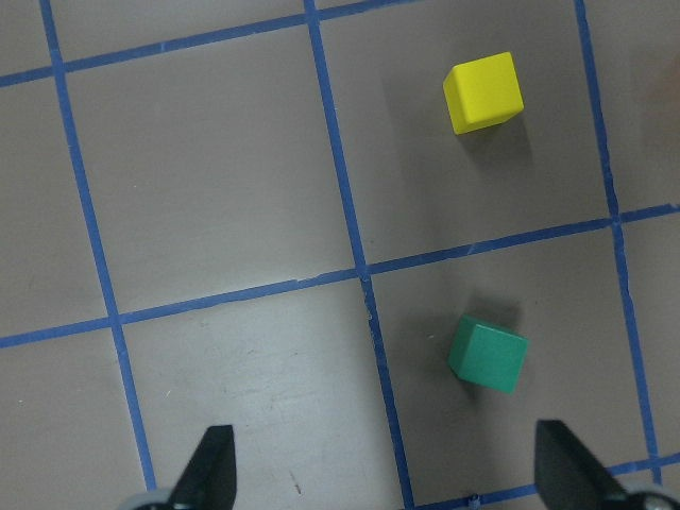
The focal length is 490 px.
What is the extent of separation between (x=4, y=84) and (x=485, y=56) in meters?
0.443

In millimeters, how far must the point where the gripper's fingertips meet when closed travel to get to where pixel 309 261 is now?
308

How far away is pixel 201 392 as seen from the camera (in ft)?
1.533

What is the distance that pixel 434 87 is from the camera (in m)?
0.453

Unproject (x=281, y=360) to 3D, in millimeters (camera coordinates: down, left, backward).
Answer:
(98, 58, -466)

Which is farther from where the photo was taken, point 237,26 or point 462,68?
point 237,26

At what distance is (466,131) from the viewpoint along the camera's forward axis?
0.447 metres

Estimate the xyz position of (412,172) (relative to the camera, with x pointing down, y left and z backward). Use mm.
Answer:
(-78, -65, -457)

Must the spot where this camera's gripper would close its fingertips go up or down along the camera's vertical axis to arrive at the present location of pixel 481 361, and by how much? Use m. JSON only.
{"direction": "down", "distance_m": 0.031}

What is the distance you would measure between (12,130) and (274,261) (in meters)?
0.271

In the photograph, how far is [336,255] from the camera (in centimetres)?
46.1

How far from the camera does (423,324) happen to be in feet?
1.524

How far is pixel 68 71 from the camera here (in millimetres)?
451

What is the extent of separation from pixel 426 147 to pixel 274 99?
0.147 m

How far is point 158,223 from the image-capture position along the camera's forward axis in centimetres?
45.9

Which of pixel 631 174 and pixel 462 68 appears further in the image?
pixel 631 174

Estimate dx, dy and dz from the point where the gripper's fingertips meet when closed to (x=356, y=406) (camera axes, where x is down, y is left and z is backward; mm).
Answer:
(85, -1, -308)

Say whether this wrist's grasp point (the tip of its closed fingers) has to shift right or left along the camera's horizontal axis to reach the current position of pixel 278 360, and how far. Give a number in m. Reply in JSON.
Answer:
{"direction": "left", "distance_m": 0.073}

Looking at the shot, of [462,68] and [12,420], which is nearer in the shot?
[462,68]

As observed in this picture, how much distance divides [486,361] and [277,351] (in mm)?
189

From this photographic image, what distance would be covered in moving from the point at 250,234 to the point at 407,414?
0.227m

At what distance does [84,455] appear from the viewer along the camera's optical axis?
1.543 feet

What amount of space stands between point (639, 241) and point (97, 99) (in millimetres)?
521

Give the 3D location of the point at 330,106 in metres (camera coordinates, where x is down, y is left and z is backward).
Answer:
(-0.138, 0.011, -0.454)

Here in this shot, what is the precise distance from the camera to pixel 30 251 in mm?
460
